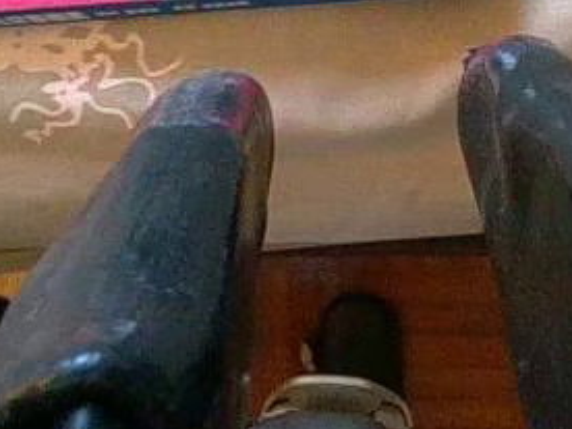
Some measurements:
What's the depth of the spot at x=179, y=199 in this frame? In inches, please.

Estimated at 2.6 in.

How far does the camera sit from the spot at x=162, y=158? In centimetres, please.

7.2 cm.

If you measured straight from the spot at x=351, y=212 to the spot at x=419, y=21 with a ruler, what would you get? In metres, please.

It comes to 0.073 m.

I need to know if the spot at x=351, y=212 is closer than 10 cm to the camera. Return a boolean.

false

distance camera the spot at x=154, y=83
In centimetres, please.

Depth: 24.8 cm.

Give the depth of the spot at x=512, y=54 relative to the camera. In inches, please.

Looks like 3.4 in.

